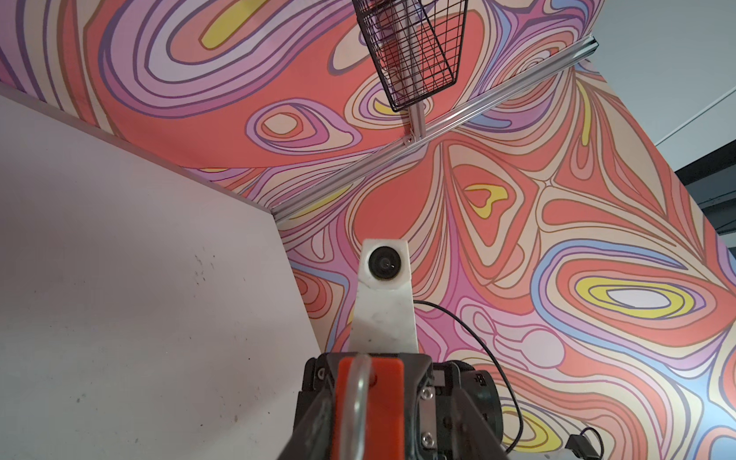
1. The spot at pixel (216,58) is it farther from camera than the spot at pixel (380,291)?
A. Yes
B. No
A
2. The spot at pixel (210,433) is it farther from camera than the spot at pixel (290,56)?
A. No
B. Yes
A
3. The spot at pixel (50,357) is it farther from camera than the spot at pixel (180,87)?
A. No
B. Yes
A
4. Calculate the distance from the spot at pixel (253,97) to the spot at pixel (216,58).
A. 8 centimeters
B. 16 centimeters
A
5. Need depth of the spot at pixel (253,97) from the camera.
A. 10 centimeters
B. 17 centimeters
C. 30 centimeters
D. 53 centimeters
D
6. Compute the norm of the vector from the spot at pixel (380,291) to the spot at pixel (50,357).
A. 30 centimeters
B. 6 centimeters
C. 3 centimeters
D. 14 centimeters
A
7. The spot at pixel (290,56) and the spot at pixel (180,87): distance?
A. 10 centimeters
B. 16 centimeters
B
